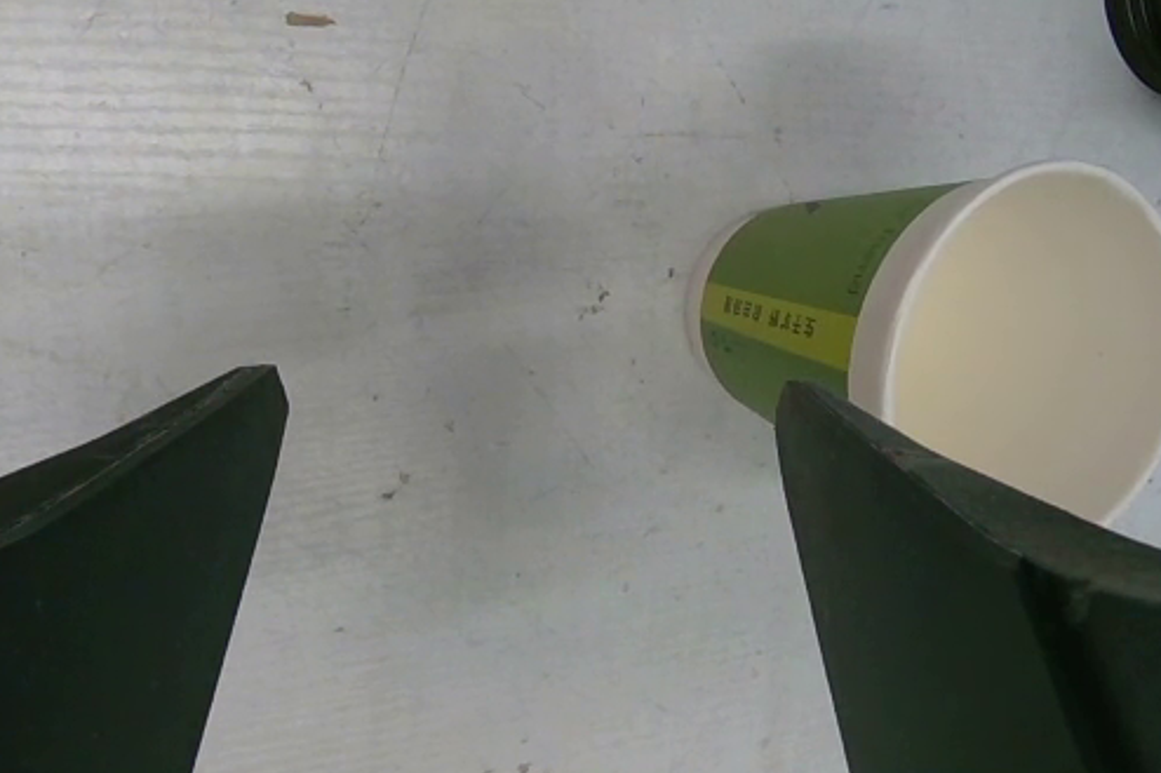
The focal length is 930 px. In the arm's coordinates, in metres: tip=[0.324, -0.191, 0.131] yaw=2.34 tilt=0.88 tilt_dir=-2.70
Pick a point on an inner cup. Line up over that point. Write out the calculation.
Inner cup: pixel (1035, 367)
Where the gripper would land: (392, 325)
Gap right in the picture: about 0.148 m
Gap up in the picture: about -0.007 m
Picture right, in the arm's axes = (cos(yaw), sin(yaw)) = (cos(2.34), sin(2.34)) = (-0.696, 0.718)
Picture up, in the arm's axes = (-sin(yaw), cos(yaw)) = (-0.718, -0.696)
Move = gap right * picture right + gap up * picture up = 0.148 * (-0.696, 0.718) + (-0.007) * (-0.718, -0.696) = (-0.098, 0.111) m
Target = tip + move = (0.324, -0.191) + (-0.098, 0.111) = (0.226, -0.080) m
Length of the move = sqrt((-0.098)^2 + 0.111^2) = 0.148 m
Lined up already (within 0.02 m)? 0.148 >= 0.02, so no
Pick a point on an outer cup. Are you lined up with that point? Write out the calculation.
Outer cup: pixel (1009, 316)
Where the gripper would land: (392, 325)
Gap right in the picture: about 0.144 m
Gap up in the picture: about 0.005 m
Picture right, in the arm's axes = (cos(yaw), sin(yaw)) = (cos(2.34), sin(2.34)) = (-0.696, 0.718)
Picture up, in the arm's axes = (-sin(yaw), cos(yaw)) = (-0.718, -0.696)
Move = gap right * picture right + gap up * picture up = 0.144 * (-0.696, 0.718) + 0.005 * (-0.718, -0.696) = (-0.104, 0.100) m
Target = tip + move = (0.324, -0.191) + (-0.104, 0.100) = (0.220, -0.091) m
Length of the move = sqrt((-0.104)^2 + 0.100^2) = 0.144 m
Lined up (within 0.02 m)? 0.144 >= 0.02, so no
